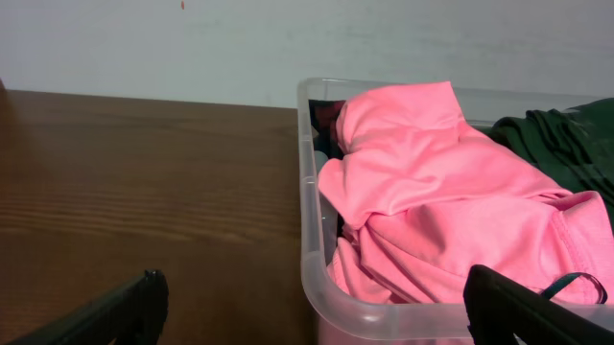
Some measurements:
Estimate how far the coral-pink cloth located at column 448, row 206 sits to the left or right of the gripper tips.
right by 0.071m
How much does the wrist need to advance for the fingertips to be even with the coral-pink cloth?
0.062m
